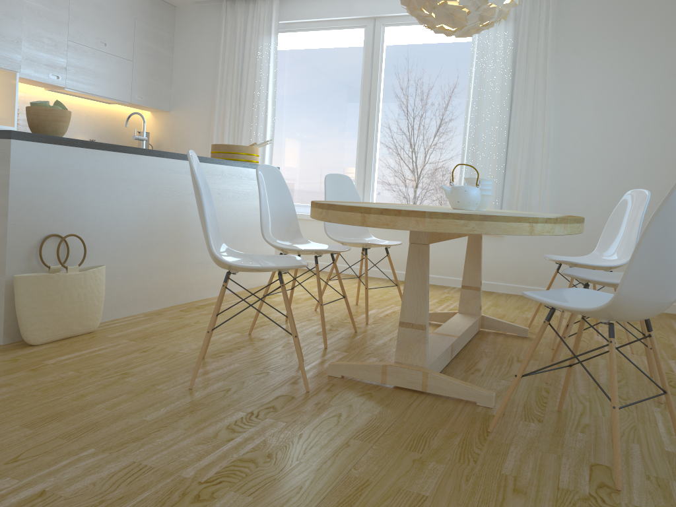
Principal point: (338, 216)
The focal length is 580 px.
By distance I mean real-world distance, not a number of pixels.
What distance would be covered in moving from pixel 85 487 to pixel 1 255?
1518 mm

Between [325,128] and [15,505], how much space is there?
4.78 metres

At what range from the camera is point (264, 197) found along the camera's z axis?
313 centimetres

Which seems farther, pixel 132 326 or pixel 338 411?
pixel 132 326

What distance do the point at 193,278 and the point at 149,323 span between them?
2.25 ft

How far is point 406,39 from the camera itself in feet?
18.0

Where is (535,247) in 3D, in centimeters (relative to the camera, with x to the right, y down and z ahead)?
(168, 26, 495)

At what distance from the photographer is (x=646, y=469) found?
1.74m

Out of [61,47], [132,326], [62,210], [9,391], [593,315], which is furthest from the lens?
[61,47]

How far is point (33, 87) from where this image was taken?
532 cm

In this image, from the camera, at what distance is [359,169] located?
565 centimetres

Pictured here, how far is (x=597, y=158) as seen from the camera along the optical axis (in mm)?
4753

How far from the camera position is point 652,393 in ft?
8.19

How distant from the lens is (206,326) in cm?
317

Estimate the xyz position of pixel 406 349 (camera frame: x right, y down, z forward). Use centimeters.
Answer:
(28, 54, 235)

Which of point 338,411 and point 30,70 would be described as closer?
point 338,411

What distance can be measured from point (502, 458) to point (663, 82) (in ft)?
12.8

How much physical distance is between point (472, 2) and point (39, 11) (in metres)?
3.88

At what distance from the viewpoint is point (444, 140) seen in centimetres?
535

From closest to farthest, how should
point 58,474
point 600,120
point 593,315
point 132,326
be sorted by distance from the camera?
point 58,474
point 593,315
point 132,326
point 600,120

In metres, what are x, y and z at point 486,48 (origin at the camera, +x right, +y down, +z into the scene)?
(1.27, -1.44, 5.01)

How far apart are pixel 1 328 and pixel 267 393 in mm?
1300

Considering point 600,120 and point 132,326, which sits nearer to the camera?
point 132,326
